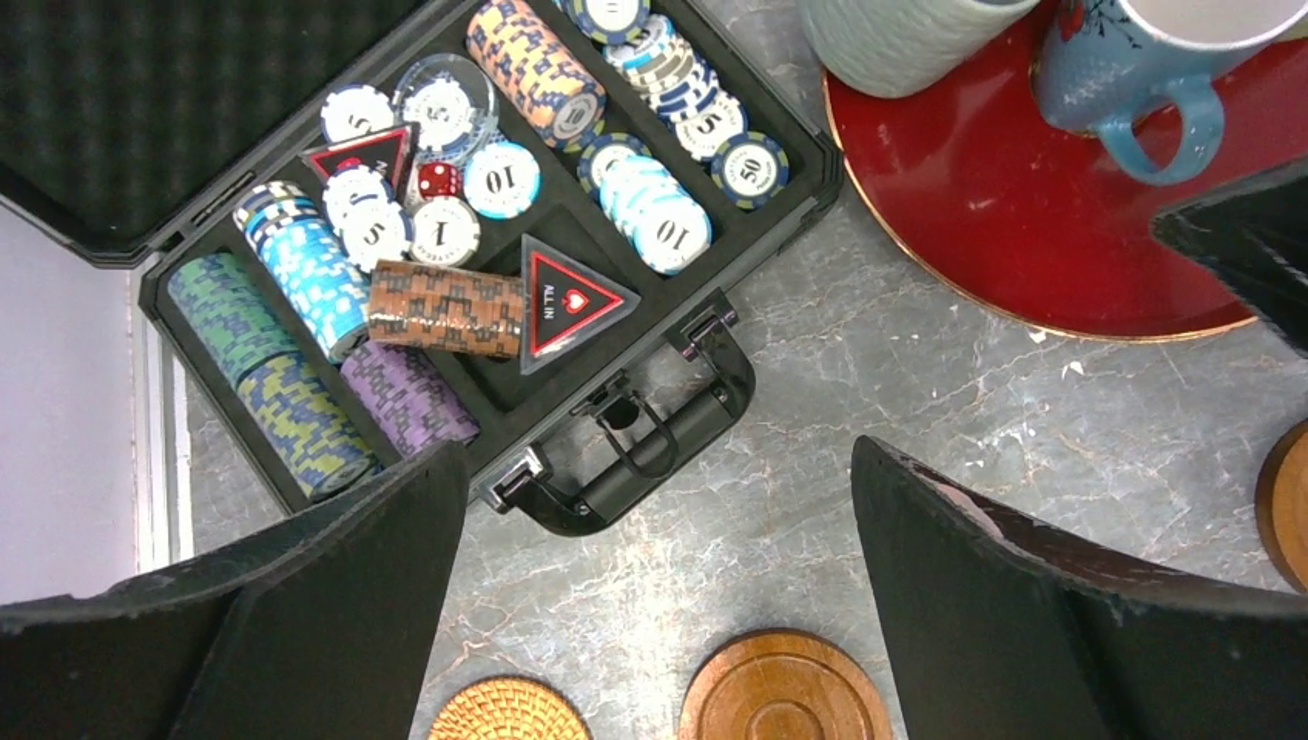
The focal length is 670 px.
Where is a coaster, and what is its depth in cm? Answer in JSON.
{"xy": [778, 686], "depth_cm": 34.5}
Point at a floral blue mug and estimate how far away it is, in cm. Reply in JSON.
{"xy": [1137, 54], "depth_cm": 27.4}
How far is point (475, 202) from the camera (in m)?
0.338
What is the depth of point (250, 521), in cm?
39.4
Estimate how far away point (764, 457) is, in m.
0.365
